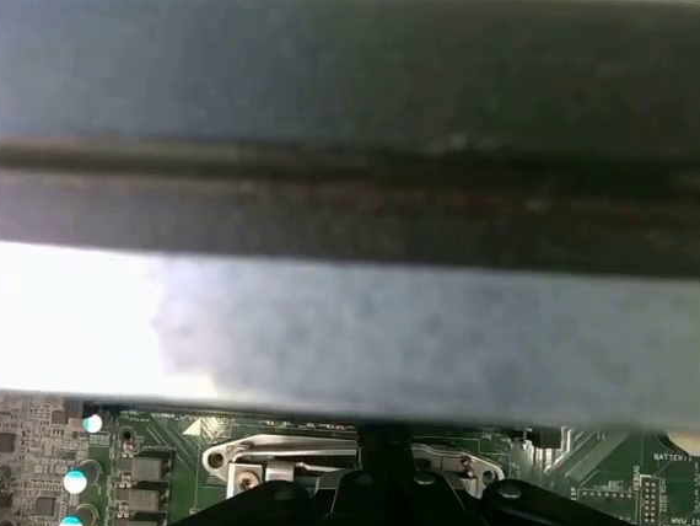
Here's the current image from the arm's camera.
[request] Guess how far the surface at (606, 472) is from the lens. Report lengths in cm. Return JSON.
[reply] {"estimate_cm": 16.5}
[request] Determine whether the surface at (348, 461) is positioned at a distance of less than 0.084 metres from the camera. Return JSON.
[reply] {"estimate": false}
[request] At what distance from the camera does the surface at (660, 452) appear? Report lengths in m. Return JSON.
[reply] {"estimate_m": 0.165}
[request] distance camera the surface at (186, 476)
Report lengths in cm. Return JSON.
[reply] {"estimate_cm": 16.8}
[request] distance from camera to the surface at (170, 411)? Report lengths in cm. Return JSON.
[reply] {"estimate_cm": 16.8}
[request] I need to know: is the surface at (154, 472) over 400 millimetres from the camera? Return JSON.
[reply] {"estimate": false}
